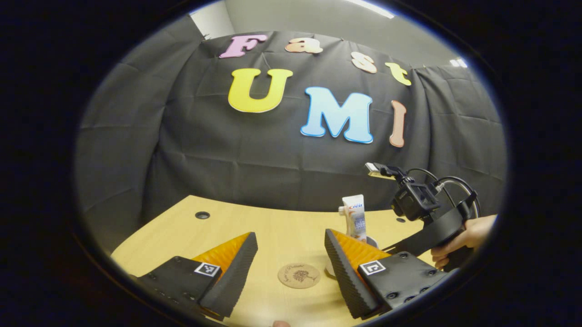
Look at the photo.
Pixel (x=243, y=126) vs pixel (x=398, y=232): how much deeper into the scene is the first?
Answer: Depth difference is 27.7 centimeters.
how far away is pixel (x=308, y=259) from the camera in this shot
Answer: About 33.0 centimeters from the camera.
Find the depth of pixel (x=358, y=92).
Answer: Roughly 74.8 centimeters.
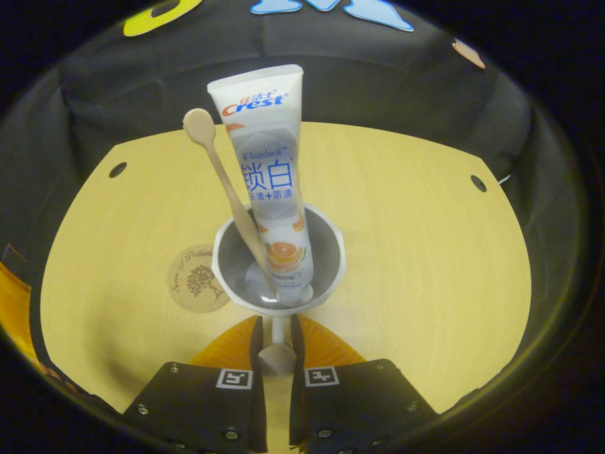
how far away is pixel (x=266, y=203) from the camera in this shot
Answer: About 9.4 centimeters from the camera.
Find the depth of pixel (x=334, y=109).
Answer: Roughly 40.8 centimeters.
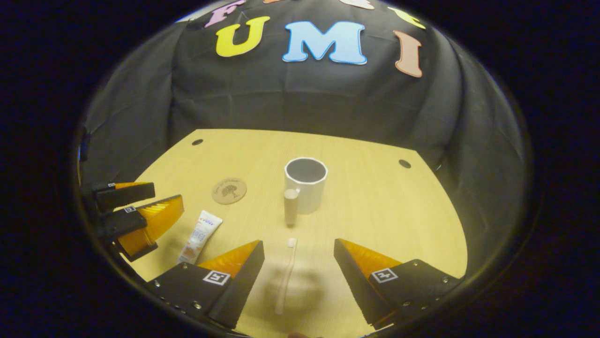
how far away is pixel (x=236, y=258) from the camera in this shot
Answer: About 9.7 centimeters from the camera.
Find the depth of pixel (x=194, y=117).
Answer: Roughly 67.5 centimeters.
